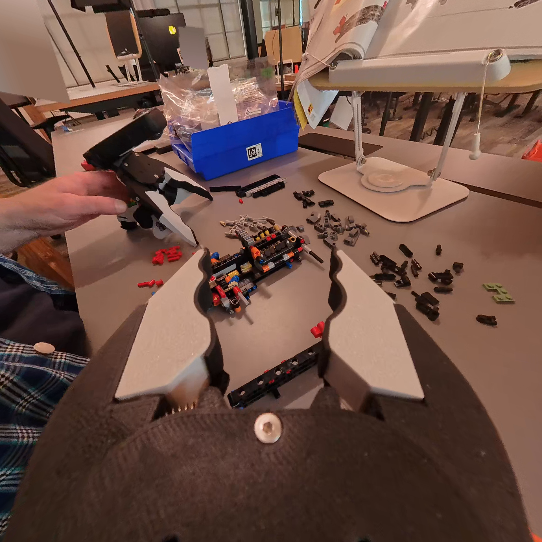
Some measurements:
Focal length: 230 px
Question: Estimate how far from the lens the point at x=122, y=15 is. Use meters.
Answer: Around 1.612 meters.

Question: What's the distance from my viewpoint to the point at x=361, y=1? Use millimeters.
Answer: Around 298 millimeters.

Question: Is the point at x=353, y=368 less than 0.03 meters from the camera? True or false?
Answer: False.

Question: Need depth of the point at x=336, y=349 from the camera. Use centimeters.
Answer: Around 7.2 centimeters.

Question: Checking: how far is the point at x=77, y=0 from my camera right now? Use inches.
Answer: Around 51.6 inches.

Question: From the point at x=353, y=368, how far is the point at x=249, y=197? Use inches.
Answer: Around 17.2 inches.

